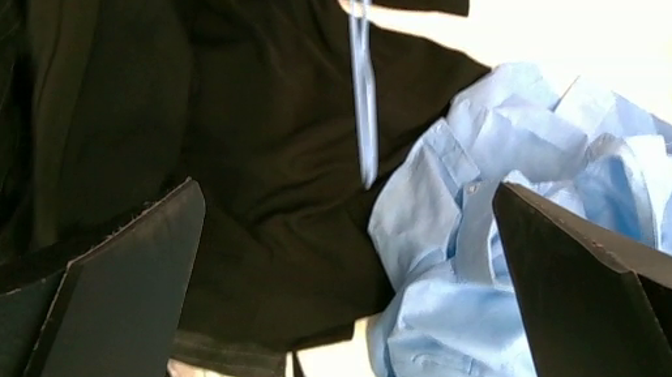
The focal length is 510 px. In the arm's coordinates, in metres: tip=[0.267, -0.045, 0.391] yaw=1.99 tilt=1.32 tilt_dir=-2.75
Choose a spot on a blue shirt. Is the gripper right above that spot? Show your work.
Blue shirt: at (649, 180)
Going straight down, the gripper lands at: (304, 317)
Gap right in the picture ≈ 0.267 m
Gap up in the picture ≈ 0.097 m
Picture right, in the arm's axes = (cos(yaw), sin(yaw)) = (cos(1.99), sin(1.99)) = (-0.407, 0.913)
Picture up, in the arm's axes = (-sin(yaw), cos(yaw)) = (-0.913, -0.407)
Move = gap right × picture right + gap up × picture up = 0.267 × (-0.407, 0.913) + 0.097 × (-0.913, -0.407) = (-0.197, 0.204) m
Goal = tip + move = (0.267, -0.045) + (-0.197, 0.204) = (0.070, 0.159) m
Length of the move = √((-0.197)² + 0.204²) = 0.284 m
Lined up (within 0.02 m)? 0.284 ≥ 0.02, so no
